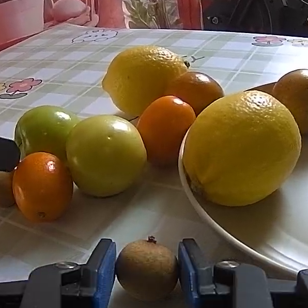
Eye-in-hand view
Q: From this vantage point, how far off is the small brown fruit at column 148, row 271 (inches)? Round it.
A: 5 in
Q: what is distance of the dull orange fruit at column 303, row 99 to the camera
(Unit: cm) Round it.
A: 22 cm
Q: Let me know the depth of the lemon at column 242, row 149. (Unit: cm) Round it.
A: 16 cm
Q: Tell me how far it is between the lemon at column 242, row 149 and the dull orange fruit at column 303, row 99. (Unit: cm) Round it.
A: 8 cm
